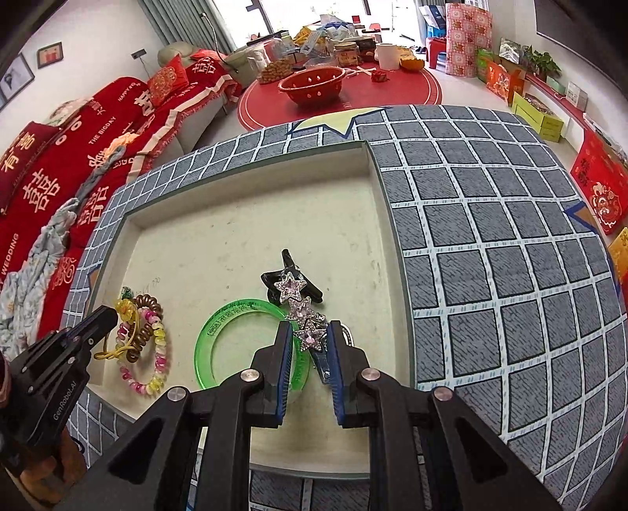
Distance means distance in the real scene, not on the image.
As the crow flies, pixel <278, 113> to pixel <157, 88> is 1721 mm.
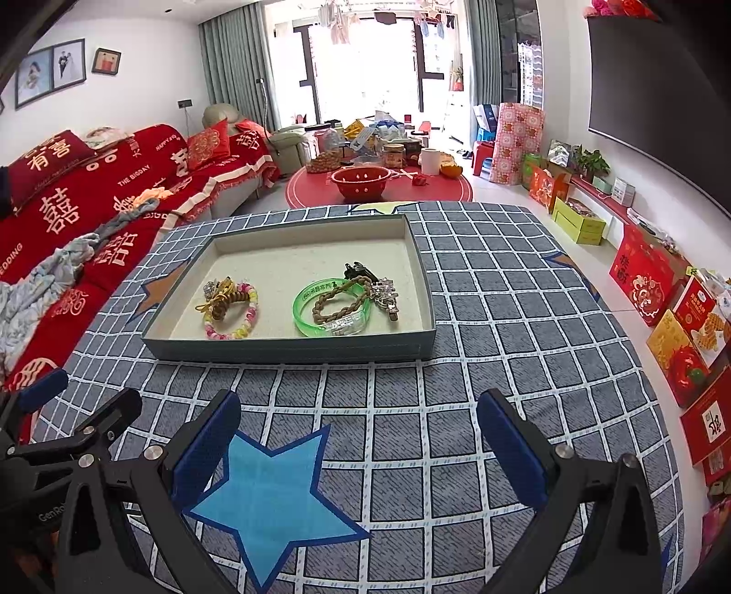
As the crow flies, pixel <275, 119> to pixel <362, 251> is 3241 mm.
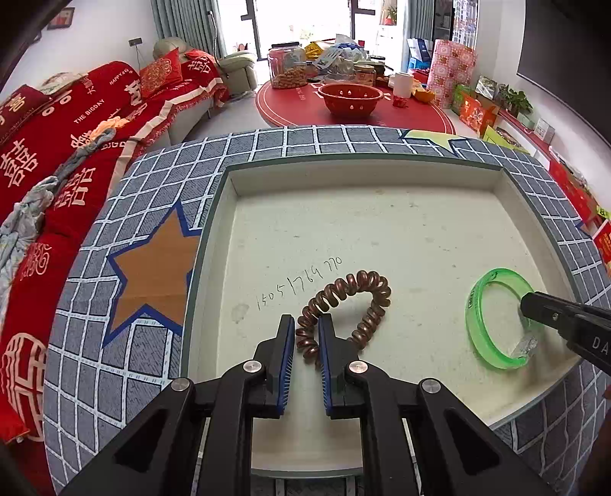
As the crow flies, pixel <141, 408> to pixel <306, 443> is 115 mm.
